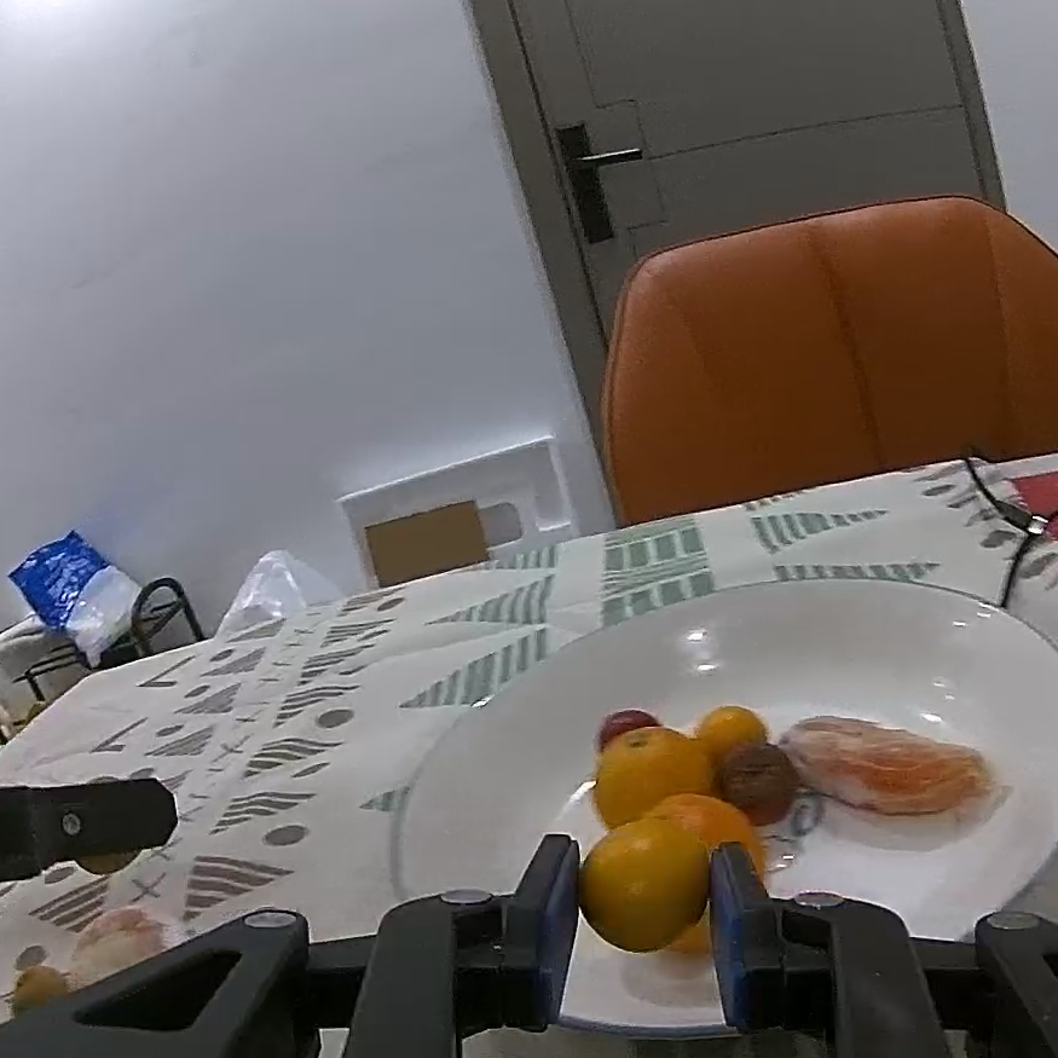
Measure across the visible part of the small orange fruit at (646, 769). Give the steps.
True size ≈ 3.6 cm
Edges: (592, 790), (704, 748)
Size in pixels = √((704 − 592)² + (790 − 748)²) = 120 px
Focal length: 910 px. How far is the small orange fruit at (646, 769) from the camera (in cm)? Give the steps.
Distance from the camera = focal length × true size ÷ size in pixels = 910 × 3.6 ÷ 120 = 27.3 cm
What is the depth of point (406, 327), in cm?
163.0
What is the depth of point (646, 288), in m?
0.737
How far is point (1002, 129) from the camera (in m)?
1.380
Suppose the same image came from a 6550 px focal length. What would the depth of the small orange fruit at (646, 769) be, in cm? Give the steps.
Distance from the camera = focal length × true size ÷ size in pixels = 6550 × 3.6 ÷ 120 = 196.5 cm
